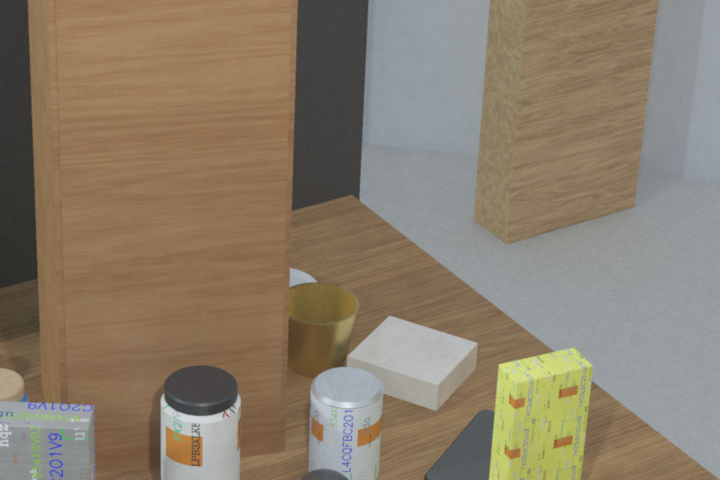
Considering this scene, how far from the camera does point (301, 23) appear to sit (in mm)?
2650

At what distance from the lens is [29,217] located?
2555 millimetres

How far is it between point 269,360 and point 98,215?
10.00 inches

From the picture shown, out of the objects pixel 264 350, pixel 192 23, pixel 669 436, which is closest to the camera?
pixel 192 23

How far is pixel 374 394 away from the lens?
221.4 cm

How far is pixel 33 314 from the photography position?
8.299 ft

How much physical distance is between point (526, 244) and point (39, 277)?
2.41 meters

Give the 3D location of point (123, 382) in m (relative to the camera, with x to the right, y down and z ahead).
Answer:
(-0.239, 0.144, 2.215)

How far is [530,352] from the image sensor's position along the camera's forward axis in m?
2.50

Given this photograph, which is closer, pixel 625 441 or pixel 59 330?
pixel 59 330

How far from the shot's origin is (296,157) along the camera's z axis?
273.8 centimetres

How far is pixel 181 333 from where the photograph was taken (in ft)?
7.23

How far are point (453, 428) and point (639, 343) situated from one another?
1.98 m

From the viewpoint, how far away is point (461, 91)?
4901 millimetres

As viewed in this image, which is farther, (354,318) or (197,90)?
(354,318)

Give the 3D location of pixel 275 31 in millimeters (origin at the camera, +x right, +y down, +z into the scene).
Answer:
(-80, -196, 2067)

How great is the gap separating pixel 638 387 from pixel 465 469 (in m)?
1.92
